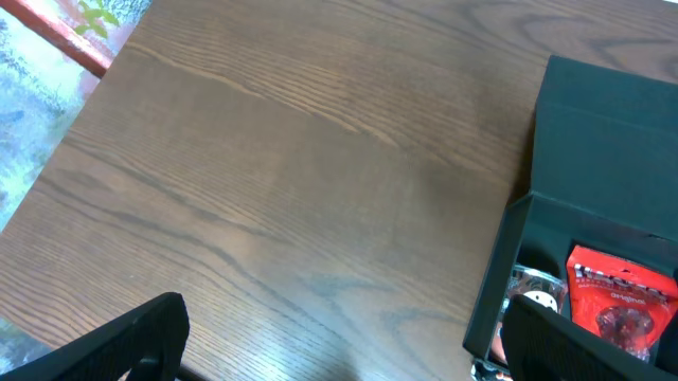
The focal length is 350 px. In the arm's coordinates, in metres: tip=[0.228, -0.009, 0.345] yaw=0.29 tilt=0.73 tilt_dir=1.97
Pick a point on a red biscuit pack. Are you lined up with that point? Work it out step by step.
Red biscuit pack: at (622, 295)
Where the gripper would land if it went straight down: (367, 293)
Gap right in the image: about 0.276 m
Gap up in the image: about -0.001 m
Image right, in the arm's axes = (cos(yaw), sin(yaw)) = (cos(0.29), sin(0.29)) = (0.958, 0.286)
Image up, in the arm's axes = (-sin(yaw), cos(yaw)) = (-0.286, 0.958)
Move = gap right * image right + gap up * image up = 0.276 * (0.958, 0.286) + (-0.001) * (-0.286, 0.958) = (0.265, 0.078) m
Target = tip + move = (0.228, -0.009) + (0.265, 0.078) = (0.493, 0.069) m
Distance to move = sqrt(0.265^2 + 0.078^2) = 0.276 m
Lined up (within 0.02 m)? 0.276 >= 0.02, so no
